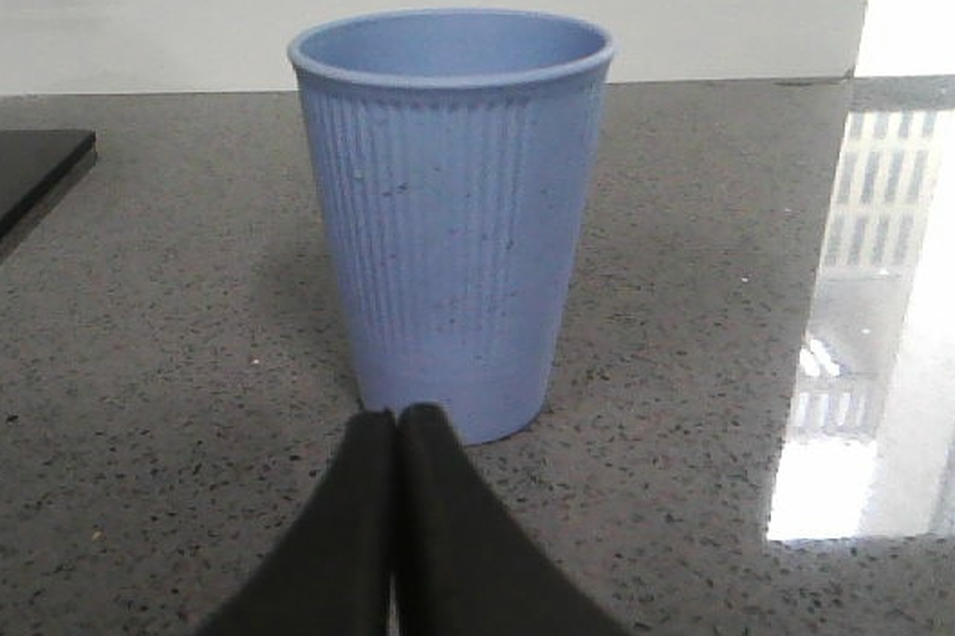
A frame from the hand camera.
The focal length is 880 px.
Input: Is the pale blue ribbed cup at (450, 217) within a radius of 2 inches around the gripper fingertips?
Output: No
